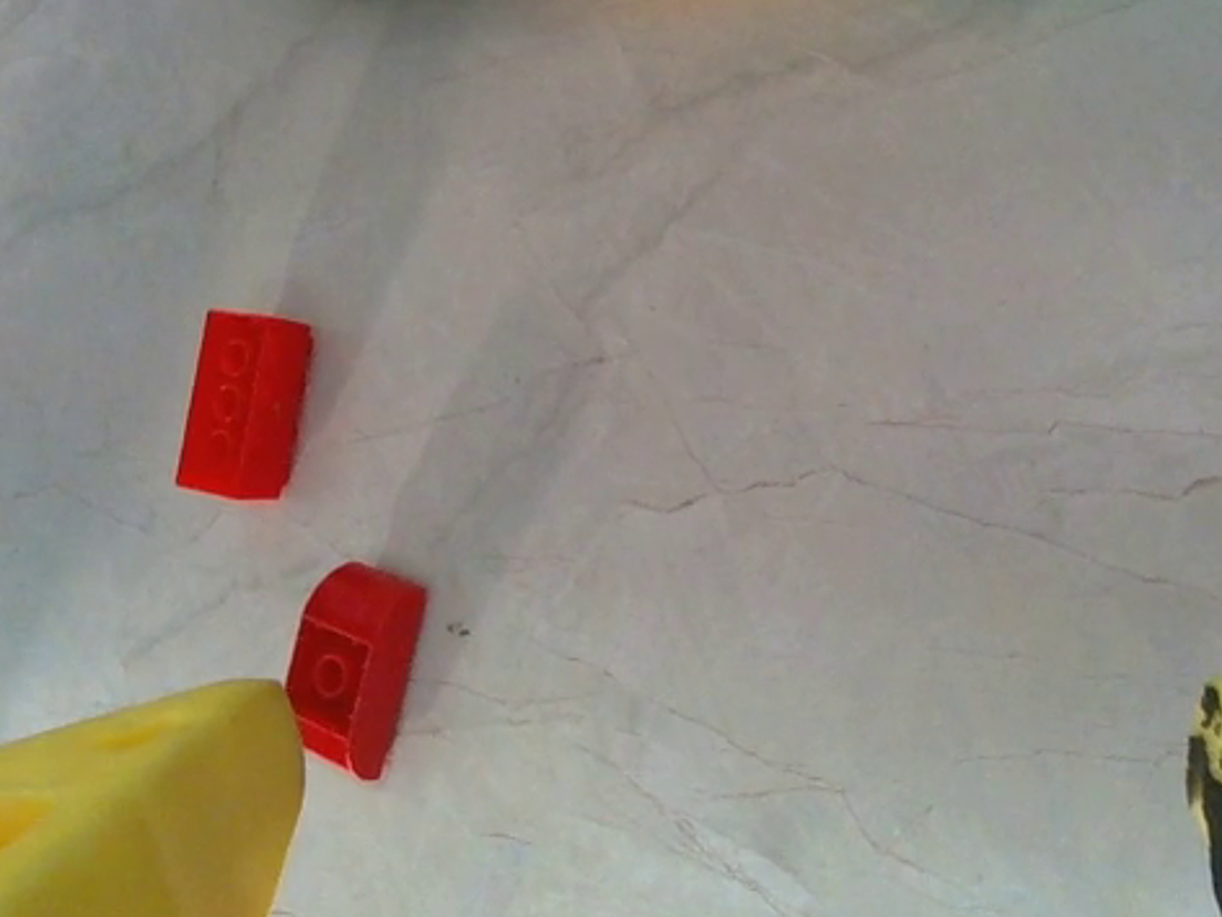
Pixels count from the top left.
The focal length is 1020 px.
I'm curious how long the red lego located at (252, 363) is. 62 mm.
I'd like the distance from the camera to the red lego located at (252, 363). 352 mm.
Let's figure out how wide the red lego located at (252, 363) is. 37 mm.
